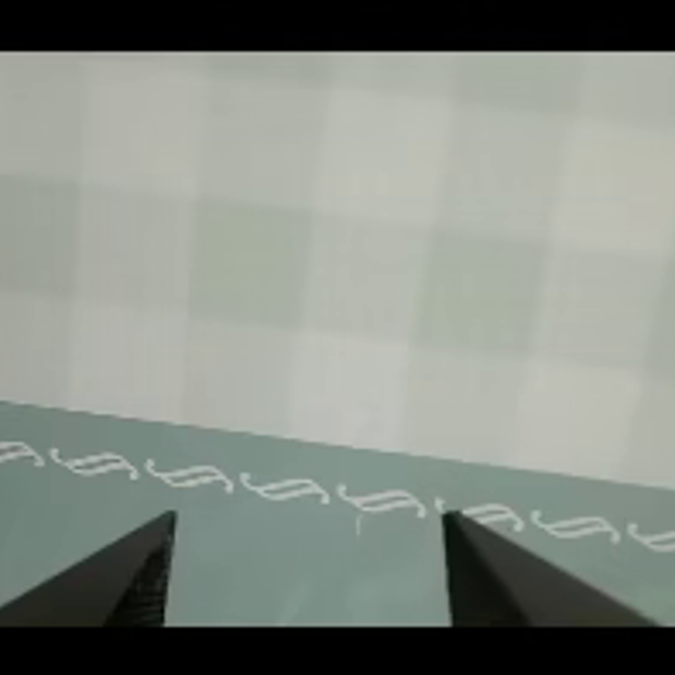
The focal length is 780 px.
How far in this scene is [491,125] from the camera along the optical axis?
266 mm

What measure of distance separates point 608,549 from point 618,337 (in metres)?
0.079

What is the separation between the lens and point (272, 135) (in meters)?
0.266

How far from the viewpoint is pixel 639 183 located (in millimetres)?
269

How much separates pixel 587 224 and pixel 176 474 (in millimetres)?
169

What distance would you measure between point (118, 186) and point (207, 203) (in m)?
0.031

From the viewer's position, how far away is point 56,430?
28.2 centimetres

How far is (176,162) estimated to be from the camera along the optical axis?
26.7 cm

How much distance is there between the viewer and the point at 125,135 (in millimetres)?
266

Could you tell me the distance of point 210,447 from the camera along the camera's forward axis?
0.930ft

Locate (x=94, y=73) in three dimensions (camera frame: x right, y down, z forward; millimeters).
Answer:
(-81, -87, 263)

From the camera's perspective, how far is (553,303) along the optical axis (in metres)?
0.276

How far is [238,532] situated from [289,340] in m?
0.076

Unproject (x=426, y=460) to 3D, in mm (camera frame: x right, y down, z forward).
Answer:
(32, 45, 285)

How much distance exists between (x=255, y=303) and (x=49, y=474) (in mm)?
101

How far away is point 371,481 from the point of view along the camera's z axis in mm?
286

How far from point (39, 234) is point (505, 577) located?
198 mm

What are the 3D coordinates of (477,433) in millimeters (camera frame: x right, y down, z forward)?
(50, 35, 283)
